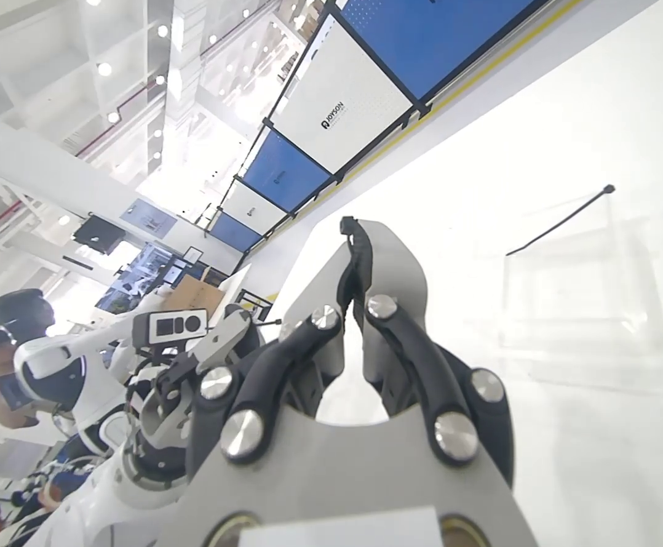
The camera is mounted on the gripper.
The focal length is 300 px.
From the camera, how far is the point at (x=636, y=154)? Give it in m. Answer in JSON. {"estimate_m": 0.188}
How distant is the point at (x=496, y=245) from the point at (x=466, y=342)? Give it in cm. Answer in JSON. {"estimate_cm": 10.2}
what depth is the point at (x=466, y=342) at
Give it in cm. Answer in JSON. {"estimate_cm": 24.3}
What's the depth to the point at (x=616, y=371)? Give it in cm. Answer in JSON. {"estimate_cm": 15.1}
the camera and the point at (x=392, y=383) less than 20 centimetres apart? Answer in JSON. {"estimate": true}
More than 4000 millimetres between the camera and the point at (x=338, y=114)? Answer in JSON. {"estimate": false}
